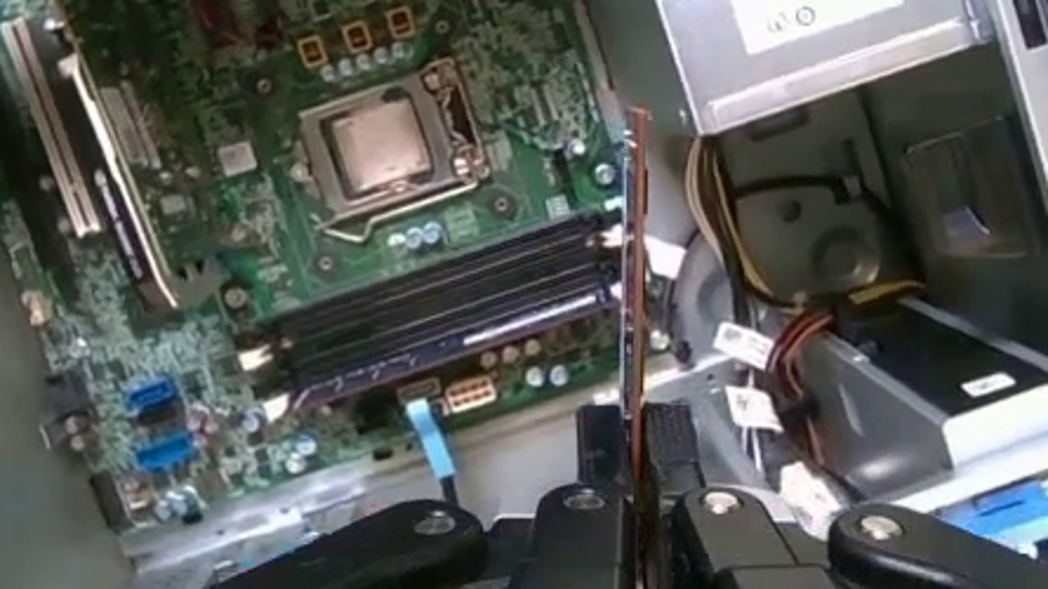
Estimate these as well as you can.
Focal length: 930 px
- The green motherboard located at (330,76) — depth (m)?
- Somewhere near 0.366 m.
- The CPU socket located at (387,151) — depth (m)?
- Somewhere near 0.371 m.
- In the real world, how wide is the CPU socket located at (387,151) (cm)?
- I'd say 6.7 cm.
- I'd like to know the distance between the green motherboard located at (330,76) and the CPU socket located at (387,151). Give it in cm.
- About 3.7 cm.
